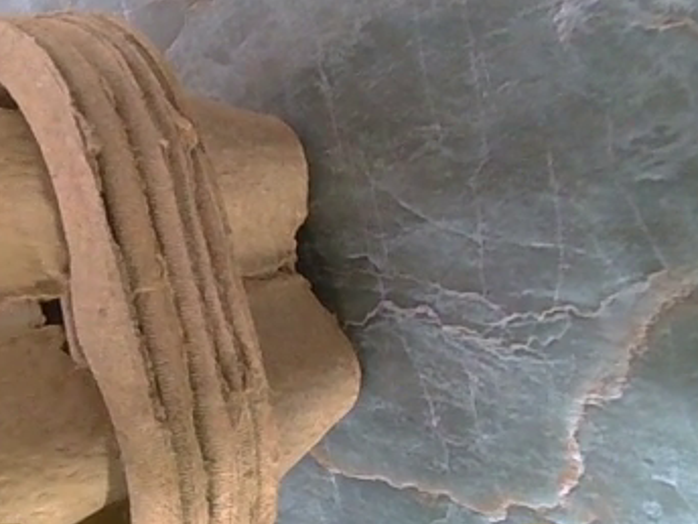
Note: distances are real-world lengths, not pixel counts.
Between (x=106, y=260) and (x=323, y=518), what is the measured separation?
104mm

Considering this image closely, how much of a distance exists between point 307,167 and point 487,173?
0.040 meters

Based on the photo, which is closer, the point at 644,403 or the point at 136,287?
the point at 136,287

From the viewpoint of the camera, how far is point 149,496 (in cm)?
10.2

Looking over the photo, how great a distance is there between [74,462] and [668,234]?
87 mm

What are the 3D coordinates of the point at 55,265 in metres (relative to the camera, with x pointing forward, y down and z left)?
(0.102, 0.000, 0.039)

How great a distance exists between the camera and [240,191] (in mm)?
136

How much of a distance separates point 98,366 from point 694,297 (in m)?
0.081

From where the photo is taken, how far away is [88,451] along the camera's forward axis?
0.105 metres

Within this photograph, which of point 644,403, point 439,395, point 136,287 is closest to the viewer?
point 136,287

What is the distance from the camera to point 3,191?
0.097 m

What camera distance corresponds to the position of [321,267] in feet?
0.539

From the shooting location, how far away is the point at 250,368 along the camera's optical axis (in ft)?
0.377

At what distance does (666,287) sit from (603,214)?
1.3cm

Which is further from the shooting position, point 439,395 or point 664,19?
point 439,395

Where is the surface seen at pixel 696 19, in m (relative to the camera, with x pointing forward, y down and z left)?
(0.106, -0.031, -0.044)

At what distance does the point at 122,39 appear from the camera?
0.366ft

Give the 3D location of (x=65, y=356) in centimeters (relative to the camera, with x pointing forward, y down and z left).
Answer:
(10.5, 1.3, 3.9)

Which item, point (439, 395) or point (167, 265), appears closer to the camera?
point (167, 265)

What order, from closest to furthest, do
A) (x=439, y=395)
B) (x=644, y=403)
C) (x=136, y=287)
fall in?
(x=136, y=287), (x=644, y=403), (x=439, y=395)

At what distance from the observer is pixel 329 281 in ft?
0.535

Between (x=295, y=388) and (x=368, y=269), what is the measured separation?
0.030m

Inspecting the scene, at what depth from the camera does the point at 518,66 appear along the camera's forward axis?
0.124 metres
